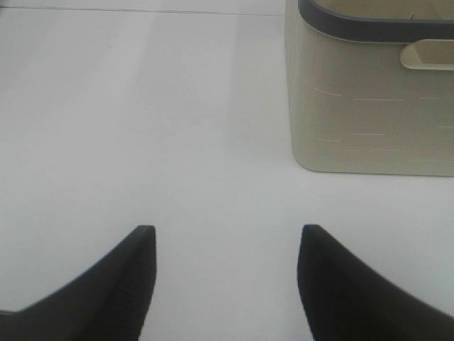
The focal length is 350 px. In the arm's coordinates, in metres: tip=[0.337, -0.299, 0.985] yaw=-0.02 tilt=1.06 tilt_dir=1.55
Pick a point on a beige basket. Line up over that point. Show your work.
Beige basket: pixel (368, 106)
Where the gripper would land: below the image
Offset right in the image: about 0.138 m
Offset up in the image: about 0.198 m
Image right, in the arm's axes = (cos(yaw), sin(yaw)) = (cos(-0.02), sin(-0.02)) = (1.000, -0.020)
Image up, in the arm's axes = (-sin(yaw), cos(yaw)) = (0.020, 1.000)
Move = offset right * image right + offset up * image up = 0.138 * (1.000, -0.020) + 0.198 * (0.020, 1.000) = (0.142, 0.195) m
New position = tip + move = (0.337, -0.299) + (0.142, 0.195) = (0.479, -0.104) m
Distance to move = sqrt(0.142^2 + 0.195^2) = 0.241 m
Lined up to begin with (within 0.02 m)? 0.241 >= 0.02, so no
